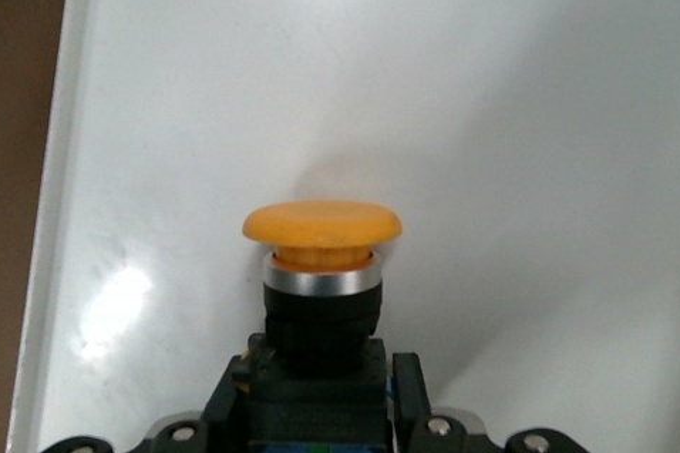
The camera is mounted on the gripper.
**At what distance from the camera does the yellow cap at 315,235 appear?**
Estimated at 131 millimeters.

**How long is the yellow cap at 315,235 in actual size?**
Roughly 38 millimeters.

